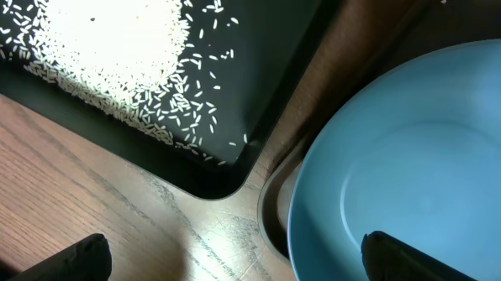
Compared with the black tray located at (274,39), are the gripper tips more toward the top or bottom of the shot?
bottom
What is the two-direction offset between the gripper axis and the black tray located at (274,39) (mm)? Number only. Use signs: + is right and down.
+28, -60
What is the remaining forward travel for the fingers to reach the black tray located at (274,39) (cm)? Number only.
13.0
